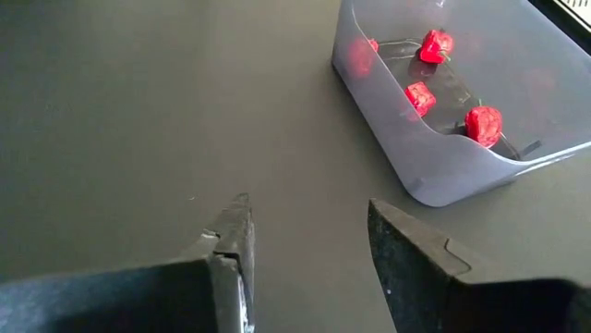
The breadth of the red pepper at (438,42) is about 0.028 m.
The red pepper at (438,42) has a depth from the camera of 0.295 m.
